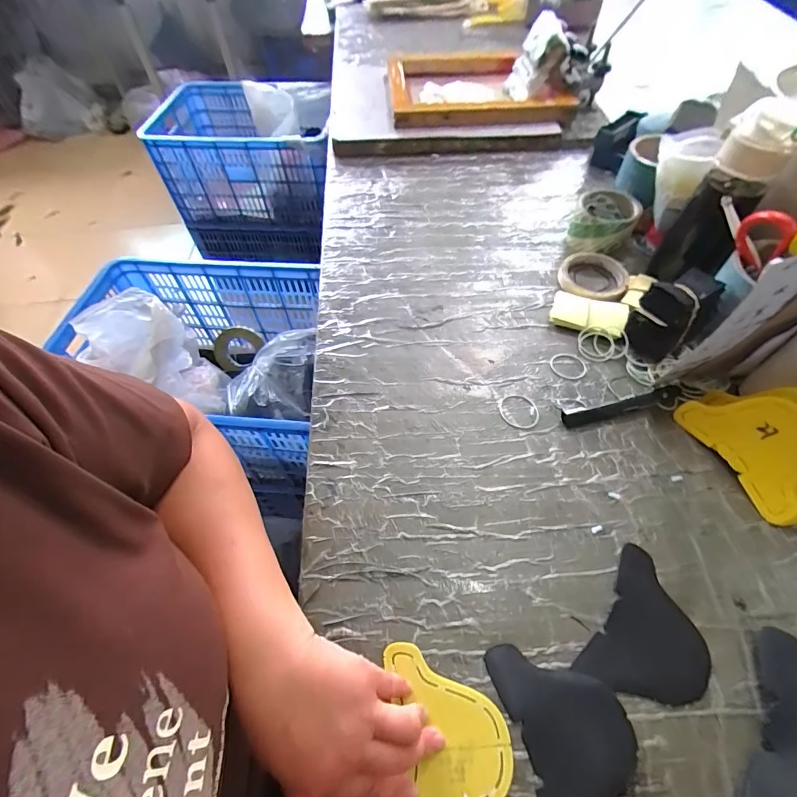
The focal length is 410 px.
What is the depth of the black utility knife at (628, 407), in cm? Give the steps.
Edges: (561, 421), (680, 393)
Real span across the line of sight ≈ 14.0 cm
Apparent span = √((680 − 561)² + (421 − 393)²) = 122 px
Depth = focal length × real span ÷ apparent span = 410 × 14.0 ÷ 122 = 47.0 cm
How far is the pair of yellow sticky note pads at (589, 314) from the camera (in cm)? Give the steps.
Edges: (551, 307), (626, 322)
Real span across the line of sight ≈ 10.4 cm
Apparent span = √((626 − 551)² + (322 − 307)²) = 76 px
Depth = focal length × real span ÷ apparent span = 410 × 10.4 ÷ 76 = 56.1 cm
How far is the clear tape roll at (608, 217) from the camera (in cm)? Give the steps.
Edges: (570, 219), (639, 218)
Real span across the line of sight ≈ 10.7 cm
Apparent span = √((639 − 570)² + (219 − 218)²) = 69 px
Depth = focal length × real span ÷ apparent span = 410 × 10.7 ÷ 69 = 63.6 cm
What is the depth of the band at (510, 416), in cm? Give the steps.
Edges: (498, 412), (539, 412)
Real span across the line of sight ≈ 4.9 cm
Apparent span = 539 − 498 = 41 px
Depth = focal length × real span ÷ apparent span = 410 × 4.9 ÷ 41 = 49.0 cm
